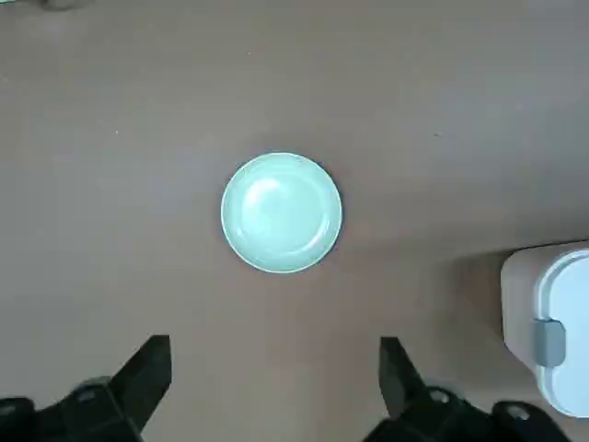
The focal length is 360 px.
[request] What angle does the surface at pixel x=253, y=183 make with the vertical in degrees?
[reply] 80°.
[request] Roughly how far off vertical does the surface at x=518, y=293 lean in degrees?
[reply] 10°.
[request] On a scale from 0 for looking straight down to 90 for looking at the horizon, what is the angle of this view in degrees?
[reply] 6°.
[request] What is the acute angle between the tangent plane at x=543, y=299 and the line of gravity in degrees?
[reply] 44°.
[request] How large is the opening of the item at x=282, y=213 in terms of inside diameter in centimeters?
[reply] 18.0 cm.
